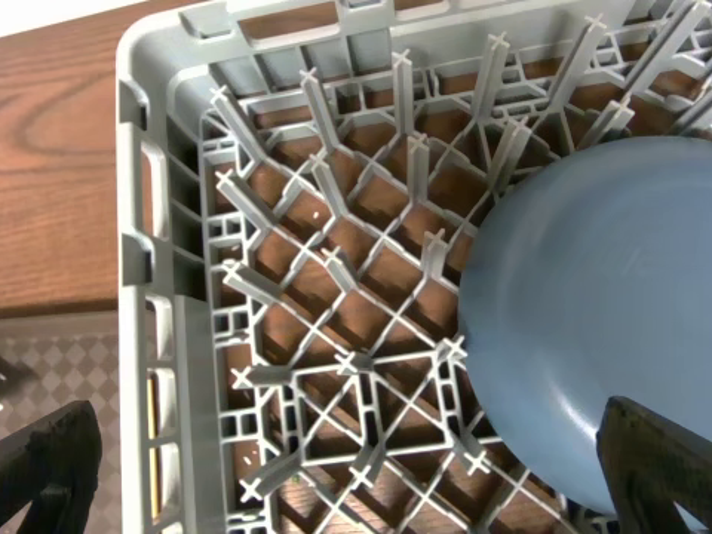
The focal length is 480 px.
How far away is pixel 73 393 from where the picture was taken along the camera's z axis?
1.101 feet

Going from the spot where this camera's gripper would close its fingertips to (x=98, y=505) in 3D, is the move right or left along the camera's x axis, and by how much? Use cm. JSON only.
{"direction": "left", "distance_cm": 4.6}

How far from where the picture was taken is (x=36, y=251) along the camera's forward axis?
0.368 metres

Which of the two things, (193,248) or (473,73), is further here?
(473,73)

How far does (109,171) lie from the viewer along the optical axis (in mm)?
376

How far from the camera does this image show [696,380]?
0.204m

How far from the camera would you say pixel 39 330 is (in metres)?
0.348

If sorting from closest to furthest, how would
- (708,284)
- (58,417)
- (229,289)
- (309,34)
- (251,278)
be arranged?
(58,417)
(708,284)
(251,278)
(309,34)
(229,289)

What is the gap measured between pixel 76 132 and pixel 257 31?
18.6cm

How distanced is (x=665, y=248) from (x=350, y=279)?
0.161 metres

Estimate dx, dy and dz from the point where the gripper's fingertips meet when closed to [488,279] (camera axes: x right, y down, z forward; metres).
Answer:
(0.066, -0.028, 0.144)

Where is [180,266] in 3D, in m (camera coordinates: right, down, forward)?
(-0.110, -0.001, 0.301)

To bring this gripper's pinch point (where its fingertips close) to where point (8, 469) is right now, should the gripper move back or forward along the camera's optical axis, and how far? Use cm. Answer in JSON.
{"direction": "back", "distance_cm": 2.7}

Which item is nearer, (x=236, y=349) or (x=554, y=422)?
(x=554, y=422)

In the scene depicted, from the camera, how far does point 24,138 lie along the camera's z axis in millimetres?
394

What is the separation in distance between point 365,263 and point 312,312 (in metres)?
0.050

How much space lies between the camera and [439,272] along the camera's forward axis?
296mm

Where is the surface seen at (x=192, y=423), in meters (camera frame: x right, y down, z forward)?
(-0.094, 0.090, 0.277)

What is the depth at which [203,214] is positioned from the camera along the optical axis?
0.338m

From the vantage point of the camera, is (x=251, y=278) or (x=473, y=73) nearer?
(x=251, y=278)

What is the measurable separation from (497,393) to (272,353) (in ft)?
0.508

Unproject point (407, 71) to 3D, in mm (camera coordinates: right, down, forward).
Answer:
(29, -111, 272)

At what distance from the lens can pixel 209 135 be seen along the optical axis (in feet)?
1.182

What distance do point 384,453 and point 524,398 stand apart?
0.106 m

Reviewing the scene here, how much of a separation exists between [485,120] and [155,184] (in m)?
0.223

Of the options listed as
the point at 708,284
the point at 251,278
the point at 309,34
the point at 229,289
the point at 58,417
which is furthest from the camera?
the point at 229,289

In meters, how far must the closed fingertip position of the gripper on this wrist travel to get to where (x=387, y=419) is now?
0.216
